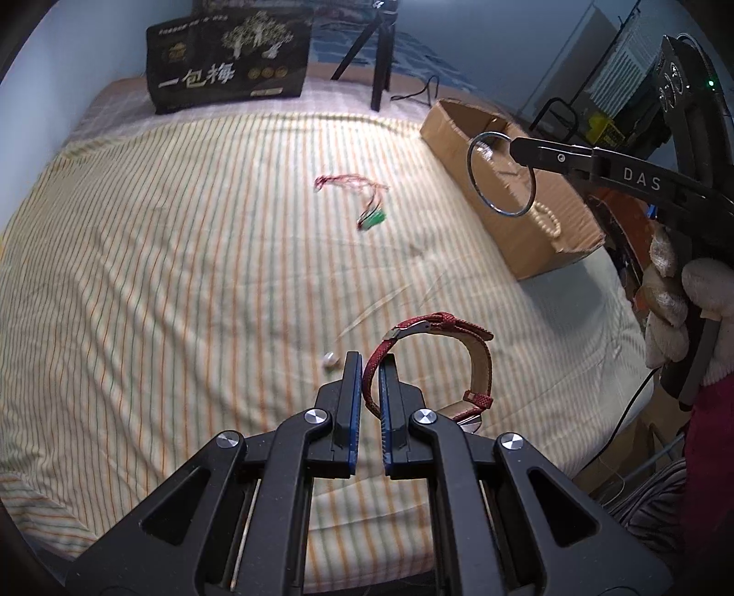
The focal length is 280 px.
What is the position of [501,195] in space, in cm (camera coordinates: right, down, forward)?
(13.6, -9.6, 25.4)

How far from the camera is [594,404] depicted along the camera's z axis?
22.7 centimetres

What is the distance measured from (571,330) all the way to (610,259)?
0.28 m

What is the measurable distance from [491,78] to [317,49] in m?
1.61

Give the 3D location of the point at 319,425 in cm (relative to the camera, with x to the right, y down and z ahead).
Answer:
(-1.4, 4.0, 7.5)

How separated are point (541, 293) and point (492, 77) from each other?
6.673ft

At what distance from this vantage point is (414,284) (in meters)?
0.23

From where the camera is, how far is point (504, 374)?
0.22 metres

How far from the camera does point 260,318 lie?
189 millimetres

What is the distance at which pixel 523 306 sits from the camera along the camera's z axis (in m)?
0.26

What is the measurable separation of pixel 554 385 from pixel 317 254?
0.26m

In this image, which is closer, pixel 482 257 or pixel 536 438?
pixel 536 438

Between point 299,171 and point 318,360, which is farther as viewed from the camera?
point 299,171

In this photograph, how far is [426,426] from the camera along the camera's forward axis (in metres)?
0.07

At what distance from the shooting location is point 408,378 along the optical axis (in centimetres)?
19.7

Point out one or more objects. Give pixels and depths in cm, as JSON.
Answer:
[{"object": "green pendant", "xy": [371, 219], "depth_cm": 25.5}, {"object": "red watch", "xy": [440, 353], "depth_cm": 21.2}, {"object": "cardboard box", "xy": [541, 256], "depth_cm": 23.3}, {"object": "small white bead", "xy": [330, 358], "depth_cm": 18.9}]

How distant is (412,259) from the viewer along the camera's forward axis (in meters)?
0.25

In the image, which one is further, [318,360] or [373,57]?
[373,57]
